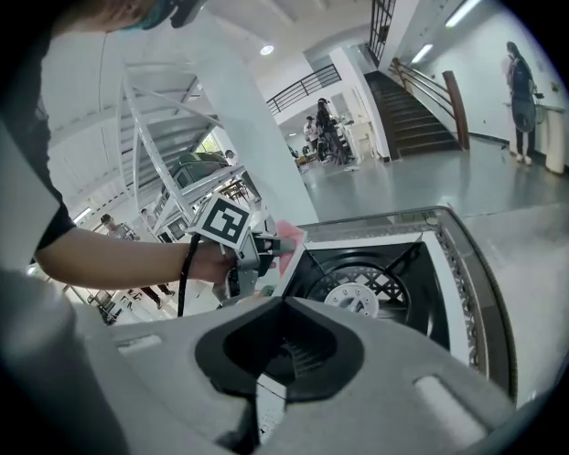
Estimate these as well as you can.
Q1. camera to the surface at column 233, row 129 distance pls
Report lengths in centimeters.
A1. 69.6 centimeters

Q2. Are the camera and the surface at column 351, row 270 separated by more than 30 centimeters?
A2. no

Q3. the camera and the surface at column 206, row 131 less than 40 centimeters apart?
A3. no

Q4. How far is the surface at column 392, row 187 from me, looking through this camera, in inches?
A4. 54.6 inches

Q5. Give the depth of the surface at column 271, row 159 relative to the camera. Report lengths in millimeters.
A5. 790 millimeters

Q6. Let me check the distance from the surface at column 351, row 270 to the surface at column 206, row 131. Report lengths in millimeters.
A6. 1367 millimeters

